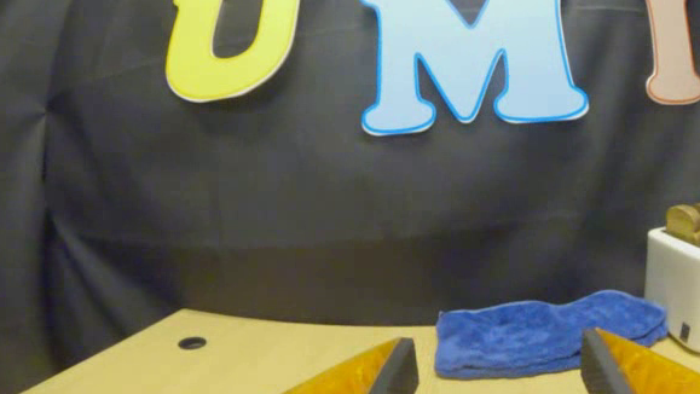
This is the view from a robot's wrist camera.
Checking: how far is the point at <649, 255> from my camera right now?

46.3 cm

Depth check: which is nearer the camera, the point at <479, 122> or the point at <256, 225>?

The point at <479, 122>

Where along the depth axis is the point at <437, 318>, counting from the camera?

61.5 cm

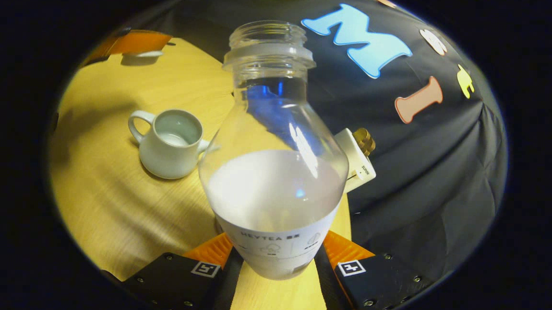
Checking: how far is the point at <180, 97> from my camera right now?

24.9 cm

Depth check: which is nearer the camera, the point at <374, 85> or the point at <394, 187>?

The point at <374, 85>

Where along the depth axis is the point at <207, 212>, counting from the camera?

16.9 cm

